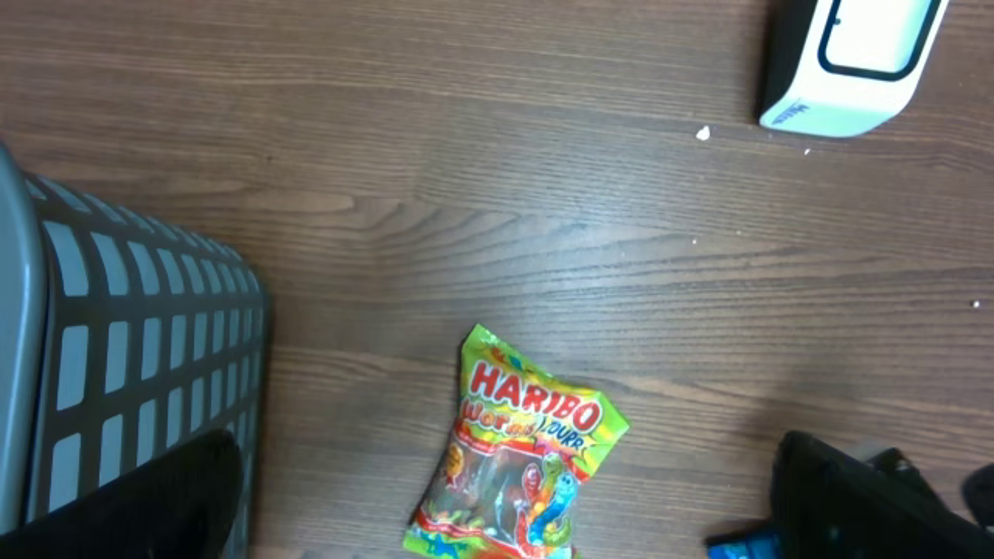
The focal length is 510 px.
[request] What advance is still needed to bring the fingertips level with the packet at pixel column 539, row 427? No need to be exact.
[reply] That'd be 218 millimeters.
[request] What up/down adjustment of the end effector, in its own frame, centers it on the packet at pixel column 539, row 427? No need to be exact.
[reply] Move 190 millimeters down.
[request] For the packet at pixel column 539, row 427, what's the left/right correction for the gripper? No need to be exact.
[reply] Around 29 millimeters to the right.
